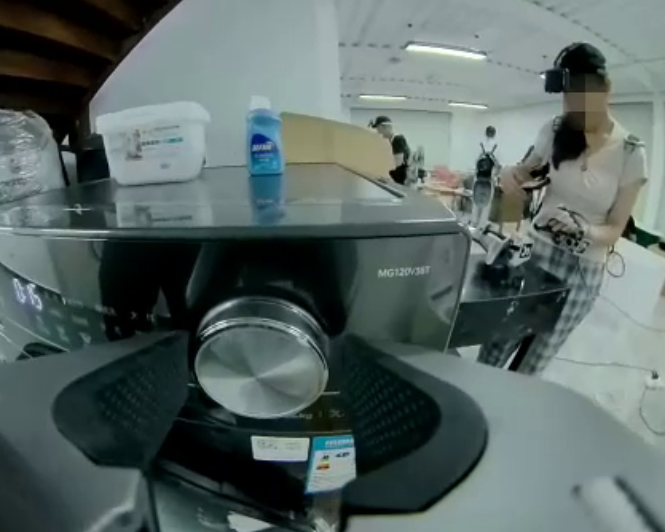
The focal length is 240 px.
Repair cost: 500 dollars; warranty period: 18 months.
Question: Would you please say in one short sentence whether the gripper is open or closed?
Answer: The gripper is open, with its two fingers spread apart.

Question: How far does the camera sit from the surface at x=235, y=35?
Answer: 38 inches

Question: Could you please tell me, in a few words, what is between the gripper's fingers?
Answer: A round silver knob

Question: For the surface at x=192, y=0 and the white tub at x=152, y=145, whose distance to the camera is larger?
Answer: the surface at x=192, y=0

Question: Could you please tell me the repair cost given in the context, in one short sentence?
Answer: The repair cost is 500 dollars.

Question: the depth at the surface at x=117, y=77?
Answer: 34 inches

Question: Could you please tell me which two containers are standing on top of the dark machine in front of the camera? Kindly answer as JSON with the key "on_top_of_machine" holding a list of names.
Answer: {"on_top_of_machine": ["white tub", "blue bottle"]}

